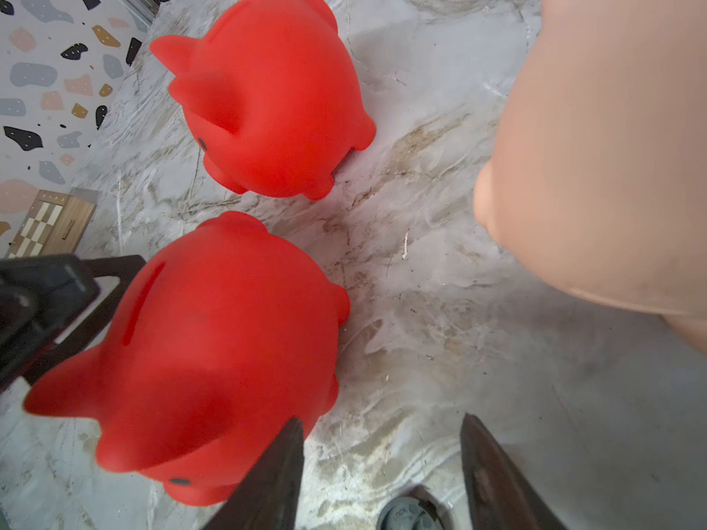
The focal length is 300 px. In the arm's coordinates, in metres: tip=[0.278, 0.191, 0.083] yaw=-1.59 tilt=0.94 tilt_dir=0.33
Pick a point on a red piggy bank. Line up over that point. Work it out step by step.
Red piggy bank: at (213, 361)
Going straight down, the gripper lands at: (441, 419)
Error right in the picture ≈ -0.062 m
Error up in the picture ≈ 0.021 m
Picture right, in the arm's axes = (cos(yaw), sin(yaw)) = (cos(-1.59), sin(-1.59)) = (-0.019, -1.000)
Picture up, in the arm's axes = (-sin(yaw), cos(yaw)) = (1.000, -0.019)
Move = error right · picture right + error up · picture up = -0.062 · (-0.019, -1.000) + 0.021 · (1.000, -0.019) = (0.022, 0.062) m
Target = tip + move = (0.278, 0.191) + (0.022, 0.062) = (0.300, 0.253) m
Distance to move = √(0.022² + 0.062²) = 0.066 m
Lined up before moving (within 0.02 m)? 0.066 ≥ 0.02, so no
